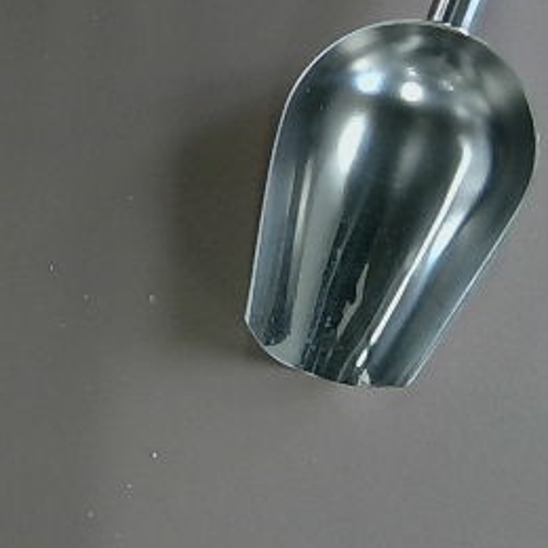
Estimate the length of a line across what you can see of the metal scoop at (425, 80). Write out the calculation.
Physical size ≈ 7.9 cm
Opposite edges: (341, 38), (534, 134)
Size in pixels = sqrt((534 - 341)^2 + (134 - 38)^2) = 216 px
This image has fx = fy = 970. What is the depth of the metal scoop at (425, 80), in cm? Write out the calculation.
Distance from the camera = focal length * physical size / size in pixels = 970 * 7.9 / 216 = 35.5 cm
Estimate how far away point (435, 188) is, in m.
0.376
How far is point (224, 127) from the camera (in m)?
0.404
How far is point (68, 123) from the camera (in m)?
0.405
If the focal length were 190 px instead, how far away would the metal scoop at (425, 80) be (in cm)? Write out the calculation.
Distance from the camera = focal length * physical size / size in pixels = 190 * 7.9 / 216 = 6.9 cm
